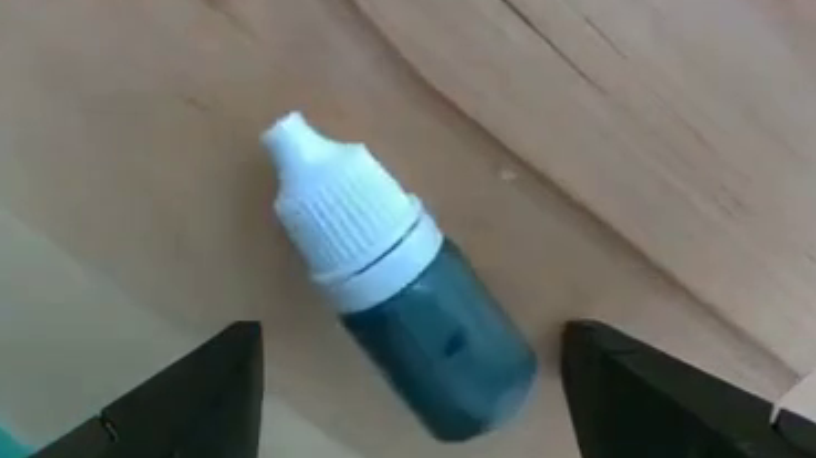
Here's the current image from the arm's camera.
Q1. quick one: wrist camera frame, up or down for the fingers to point at the tiny bottle at 396,295
A1. up

